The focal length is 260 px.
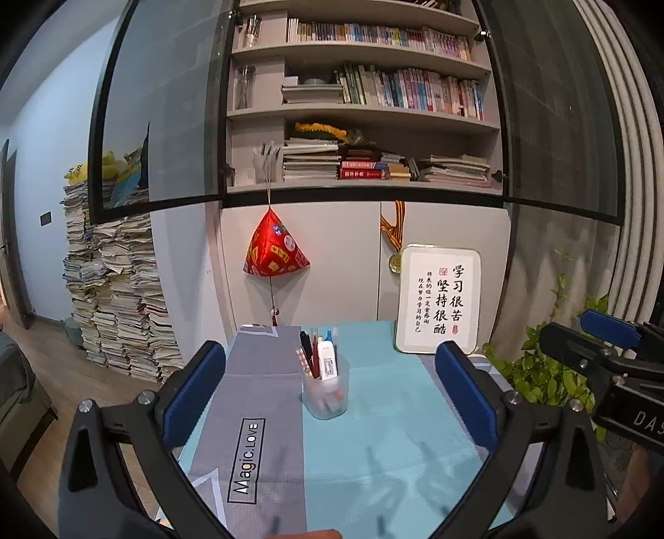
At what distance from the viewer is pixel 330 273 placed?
2.743ft

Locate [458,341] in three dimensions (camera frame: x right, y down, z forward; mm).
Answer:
(281, 159, 506)

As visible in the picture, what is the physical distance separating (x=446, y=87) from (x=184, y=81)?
99.9 centimetres

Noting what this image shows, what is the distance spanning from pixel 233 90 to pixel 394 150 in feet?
2.200

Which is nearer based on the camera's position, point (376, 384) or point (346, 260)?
point (376, 384)

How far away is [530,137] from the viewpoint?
0.643 meters

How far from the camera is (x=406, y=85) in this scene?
777mm

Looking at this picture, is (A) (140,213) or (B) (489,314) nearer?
(A) (140,213)

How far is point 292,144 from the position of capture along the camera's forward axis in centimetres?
78.8

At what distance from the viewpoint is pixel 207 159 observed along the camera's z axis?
658mm

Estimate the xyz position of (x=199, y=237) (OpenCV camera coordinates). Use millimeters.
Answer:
(-420, -104, 717)

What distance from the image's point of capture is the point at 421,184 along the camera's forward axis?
779 mm

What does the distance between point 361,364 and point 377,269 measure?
0.397 meters

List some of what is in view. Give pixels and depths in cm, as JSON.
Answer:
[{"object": "desk mat", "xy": [266, 373], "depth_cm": 47.3}]

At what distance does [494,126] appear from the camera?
0.715m

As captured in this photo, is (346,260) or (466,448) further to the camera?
(346,260)

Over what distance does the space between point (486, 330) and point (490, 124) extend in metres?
0.854

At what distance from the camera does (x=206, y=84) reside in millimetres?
563
